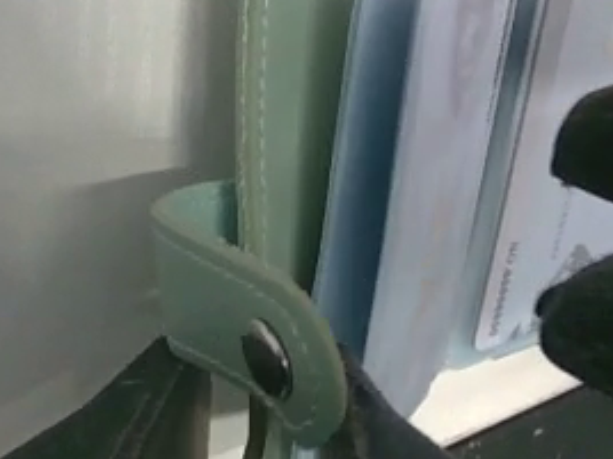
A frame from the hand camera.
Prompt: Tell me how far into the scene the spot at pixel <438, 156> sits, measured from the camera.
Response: Estimated at 16.0 centimeters.

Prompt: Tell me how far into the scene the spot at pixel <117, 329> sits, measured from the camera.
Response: Estimated at 15.2 centimeters.

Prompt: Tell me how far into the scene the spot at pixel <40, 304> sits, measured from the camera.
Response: Estimated at 14.0 centimeters.

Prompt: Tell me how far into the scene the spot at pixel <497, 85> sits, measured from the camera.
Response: Estimated at 17.6 centimeters.

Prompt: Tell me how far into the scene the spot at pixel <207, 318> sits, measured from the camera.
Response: Estimated at 12.1 centimeters.

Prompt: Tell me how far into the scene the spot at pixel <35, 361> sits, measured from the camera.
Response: Estimated at 14.4 centimeters.

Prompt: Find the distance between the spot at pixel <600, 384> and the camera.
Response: 10.3 centimeters from the camera.

